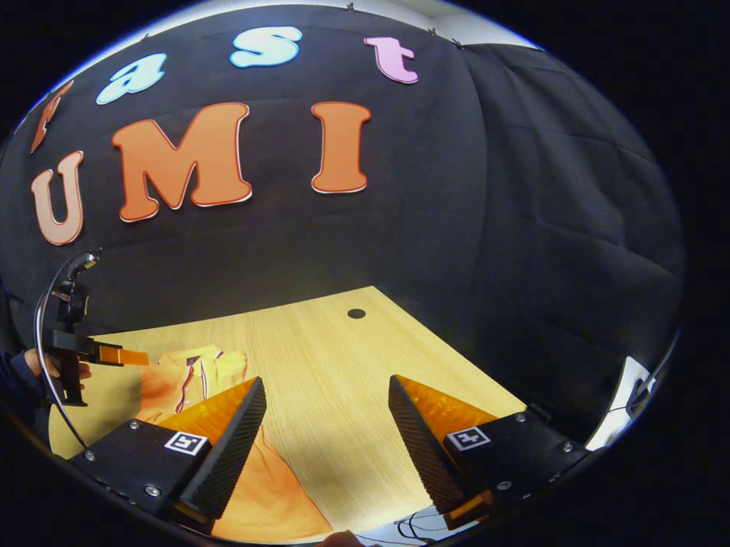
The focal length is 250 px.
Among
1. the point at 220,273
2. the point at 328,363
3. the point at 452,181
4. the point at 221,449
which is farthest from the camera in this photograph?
the point at 452,181

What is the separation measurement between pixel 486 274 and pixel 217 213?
33.31 inches

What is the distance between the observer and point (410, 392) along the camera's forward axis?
12.1 cm

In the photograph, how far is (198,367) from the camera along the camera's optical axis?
16.25 inches

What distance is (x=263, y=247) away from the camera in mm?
601

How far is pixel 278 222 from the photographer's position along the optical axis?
1.925 ft

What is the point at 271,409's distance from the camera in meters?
0.34

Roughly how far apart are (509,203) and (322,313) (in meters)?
0.69

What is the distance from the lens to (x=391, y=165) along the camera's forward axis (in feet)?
2.12

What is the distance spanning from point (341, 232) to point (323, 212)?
8.6 cm

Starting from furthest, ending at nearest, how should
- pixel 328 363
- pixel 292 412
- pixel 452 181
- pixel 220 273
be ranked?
pixel 452 181 > pixel 220 273 > pixel 328 363 > pixel 292 412

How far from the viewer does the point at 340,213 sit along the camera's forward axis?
652 millimetres

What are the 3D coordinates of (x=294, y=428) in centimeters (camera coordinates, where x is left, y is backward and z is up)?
(9.9, -30.6, -28.3)

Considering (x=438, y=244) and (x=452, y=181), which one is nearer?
(x=452, y=181)

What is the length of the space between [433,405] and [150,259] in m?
0.70

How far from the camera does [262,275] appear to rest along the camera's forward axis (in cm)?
64.1

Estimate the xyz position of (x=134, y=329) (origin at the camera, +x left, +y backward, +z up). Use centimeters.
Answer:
(71.0, -49.3, -20.0)

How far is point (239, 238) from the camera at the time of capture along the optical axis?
559 mm

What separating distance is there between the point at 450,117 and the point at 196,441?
0.94m

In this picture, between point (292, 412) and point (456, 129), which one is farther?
point (456, 129)

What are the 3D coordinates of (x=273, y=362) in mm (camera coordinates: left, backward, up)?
(192, -471, -220)

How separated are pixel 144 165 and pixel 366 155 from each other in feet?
1.90

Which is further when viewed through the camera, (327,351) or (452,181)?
(452,181)
